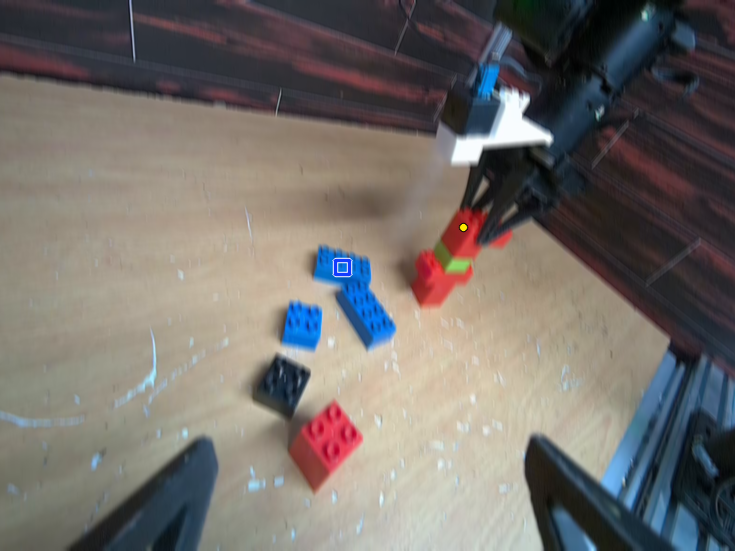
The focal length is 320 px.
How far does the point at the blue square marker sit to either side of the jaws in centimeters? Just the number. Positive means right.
-2.1
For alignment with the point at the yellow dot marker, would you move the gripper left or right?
right
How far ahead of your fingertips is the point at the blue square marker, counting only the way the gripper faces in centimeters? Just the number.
25.3
